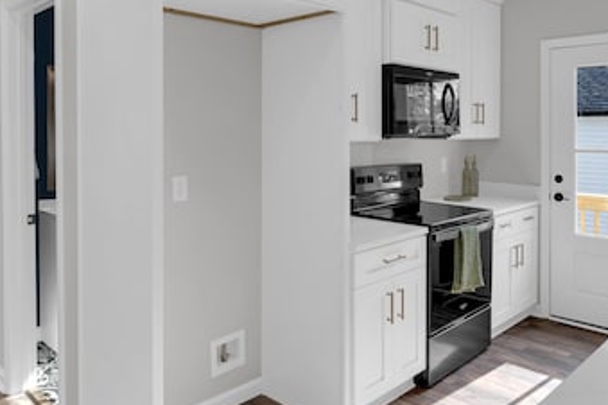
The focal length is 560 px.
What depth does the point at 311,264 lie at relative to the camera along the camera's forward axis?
107 inches

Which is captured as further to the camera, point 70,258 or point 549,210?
point 549,210

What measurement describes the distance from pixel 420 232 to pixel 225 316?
108cm

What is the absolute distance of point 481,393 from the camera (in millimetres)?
3081

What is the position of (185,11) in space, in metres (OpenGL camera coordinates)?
(-0.54, 0.87, -2.49)

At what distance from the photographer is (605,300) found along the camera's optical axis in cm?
382

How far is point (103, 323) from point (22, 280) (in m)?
1.11

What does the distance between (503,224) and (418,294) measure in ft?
3.41

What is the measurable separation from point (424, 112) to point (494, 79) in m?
1.12

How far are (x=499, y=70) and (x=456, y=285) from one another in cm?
186

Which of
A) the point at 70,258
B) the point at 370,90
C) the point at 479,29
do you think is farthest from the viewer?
the point at 479,29

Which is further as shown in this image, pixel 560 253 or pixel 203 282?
pixel 560 253

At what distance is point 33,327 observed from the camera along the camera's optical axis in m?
3.18

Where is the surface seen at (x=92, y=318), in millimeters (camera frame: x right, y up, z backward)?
(-821, -439, -2306)

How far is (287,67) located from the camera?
8.85 feet

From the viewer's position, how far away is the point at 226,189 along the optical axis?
2800 millimetres

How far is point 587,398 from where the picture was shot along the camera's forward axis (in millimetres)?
1043

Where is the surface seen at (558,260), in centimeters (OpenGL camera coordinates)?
(184, -41, -401)

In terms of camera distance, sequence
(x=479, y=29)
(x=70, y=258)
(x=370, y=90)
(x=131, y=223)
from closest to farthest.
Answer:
1. (x=131, y=223)
2. (x=70, y=258)
3. (x=370, y=90)
4. (x=479, y=29)

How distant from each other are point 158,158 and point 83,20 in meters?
0.78

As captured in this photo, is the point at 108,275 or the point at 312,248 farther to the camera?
the point at 312,248

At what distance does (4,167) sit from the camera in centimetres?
297

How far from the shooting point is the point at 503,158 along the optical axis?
4.23 meters
